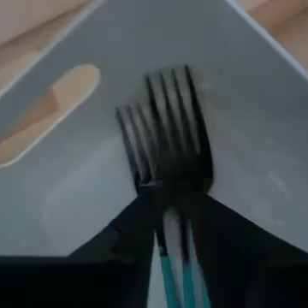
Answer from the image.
<question>Tell me whether the jaws would still fall short of the white tray near [277, 128] once pushed 80 millimeters along their axis.</question>
<answer>no</answer>
<question>lateral offset of the white tray near [277, 128] from the gripper fingers, in millimetres?</question>
<answer>right: 57 millimeters</answer>
<question>How much higher or lower than the tool line is the white tray near [277, 128], as seen by the wrist camera, in millimetres?</question>
<answer>up: 20 millimeters</answer>
